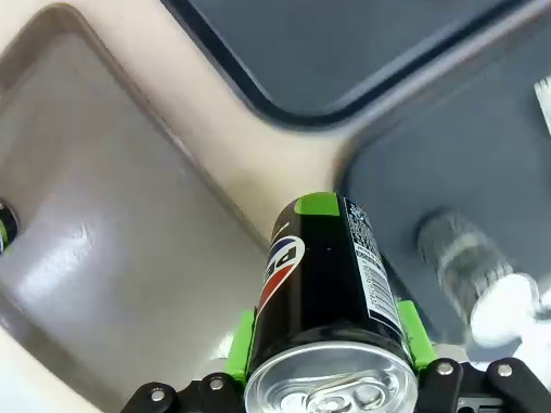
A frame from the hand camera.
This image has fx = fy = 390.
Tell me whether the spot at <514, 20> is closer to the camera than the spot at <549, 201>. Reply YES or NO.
YES
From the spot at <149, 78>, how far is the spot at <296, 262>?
Approx. 7.7 inches
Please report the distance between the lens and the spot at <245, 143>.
Approx. 11.3 inches
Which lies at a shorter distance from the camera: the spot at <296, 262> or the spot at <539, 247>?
The spot at <296, 262>
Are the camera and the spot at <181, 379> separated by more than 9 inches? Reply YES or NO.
YES
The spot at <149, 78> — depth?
Approx. 10.4 inches
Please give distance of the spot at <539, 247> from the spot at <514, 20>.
Approx. 8.7 inches
